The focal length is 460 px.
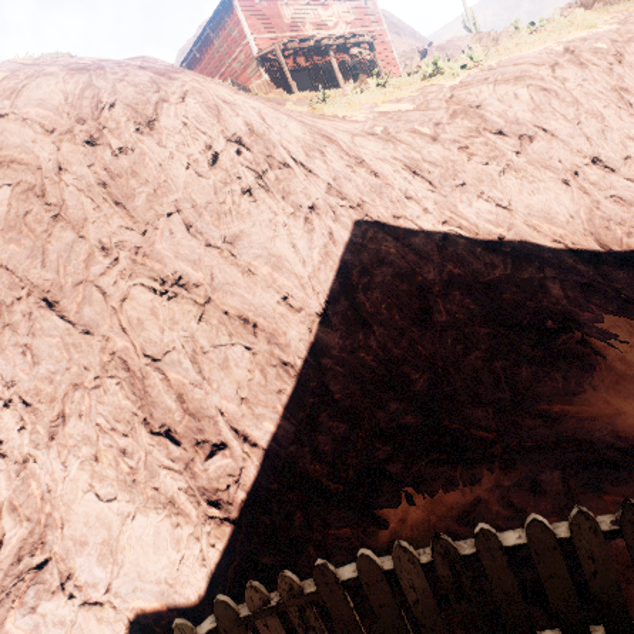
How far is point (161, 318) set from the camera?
18.7 ft

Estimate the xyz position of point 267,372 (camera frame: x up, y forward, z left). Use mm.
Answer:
(-629, 5447, 555)

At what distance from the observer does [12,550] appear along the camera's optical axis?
4.69 m

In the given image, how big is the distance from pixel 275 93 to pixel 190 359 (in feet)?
47.4

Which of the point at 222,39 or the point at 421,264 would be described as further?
the point at 222,39

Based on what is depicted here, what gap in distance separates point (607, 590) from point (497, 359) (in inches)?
124

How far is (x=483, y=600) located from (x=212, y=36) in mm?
27275

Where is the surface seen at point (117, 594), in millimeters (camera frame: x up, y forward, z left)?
(-2408, 4354, 1713)

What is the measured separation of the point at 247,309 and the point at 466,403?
9.38 feet

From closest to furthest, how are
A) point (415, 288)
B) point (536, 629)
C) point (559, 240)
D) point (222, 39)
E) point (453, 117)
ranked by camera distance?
point (536, 629) → point (415, 288) → point (559, 240) → point (453, 117) → point (222, 39)

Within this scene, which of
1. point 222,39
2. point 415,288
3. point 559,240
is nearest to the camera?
point 415,288

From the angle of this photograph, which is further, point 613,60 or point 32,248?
point 613,60

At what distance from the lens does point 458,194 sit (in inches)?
272

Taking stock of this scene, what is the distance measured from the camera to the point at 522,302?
5901 millimetres

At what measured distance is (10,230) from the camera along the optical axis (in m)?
6.51

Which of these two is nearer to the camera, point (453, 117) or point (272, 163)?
point (272, 163)

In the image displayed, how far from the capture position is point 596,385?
4.83 metres

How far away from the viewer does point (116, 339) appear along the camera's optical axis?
5612 mm

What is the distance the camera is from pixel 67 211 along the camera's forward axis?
648cm

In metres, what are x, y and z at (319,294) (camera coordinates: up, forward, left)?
(0.31, 5.98, -0.06)

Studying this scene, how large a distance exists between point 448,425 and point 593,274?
11.5 feet

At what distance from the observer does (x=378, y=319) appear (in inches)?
226

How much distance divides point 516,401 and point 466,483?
1169 mm
